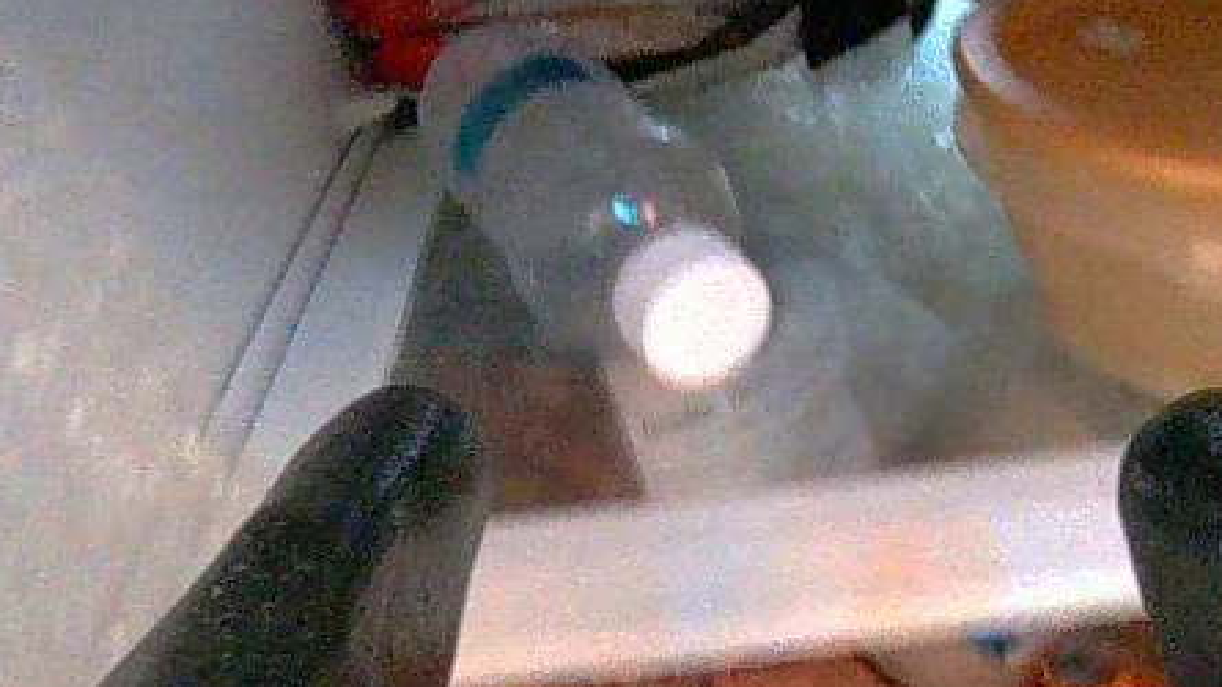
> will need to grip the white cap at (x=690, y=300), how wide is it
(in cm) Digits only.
3.5
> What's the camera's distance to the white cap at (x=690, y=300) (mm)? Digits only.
243
